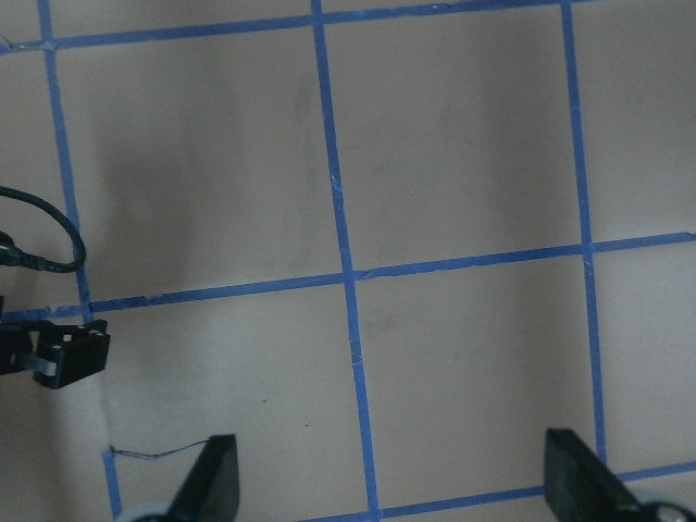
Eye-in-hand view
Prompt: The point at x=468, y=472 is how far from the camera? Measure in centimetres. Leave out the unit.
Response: 50.8

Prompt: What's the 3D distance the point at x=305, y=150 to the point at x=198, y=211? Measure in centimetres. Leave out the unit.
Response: 11.4

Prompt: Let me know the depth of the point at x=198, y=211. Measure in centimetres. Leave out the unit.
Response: 47.1

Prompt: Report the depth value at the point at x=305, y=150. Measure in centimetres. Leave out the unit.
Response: 47.4

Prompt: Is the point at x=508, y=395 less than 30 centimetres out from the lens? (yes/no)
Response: no

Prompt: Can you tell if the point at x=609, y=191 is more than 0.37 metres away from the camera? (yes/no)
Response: yes

